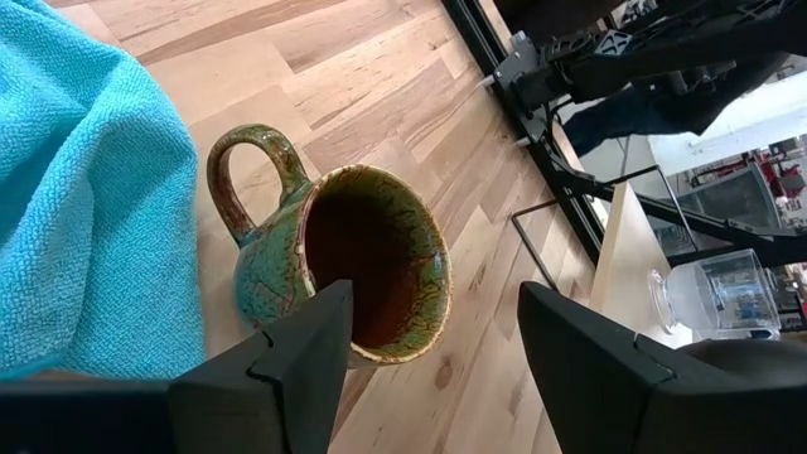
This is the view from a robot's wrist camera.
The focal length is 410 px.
1. Would the brown-lined mug need to move right to be level horizontally with the gripper, the gripper staying put?
yep
2. OK, so which way does the turquoise cloth located at (102, 310) need to be slid to line up with the gripper, left or right in this view?
right
3. Which way, up or down in the image, would the brown-lined mug have to slide to end up at the turquoise cloth located at (102, 310)?
down
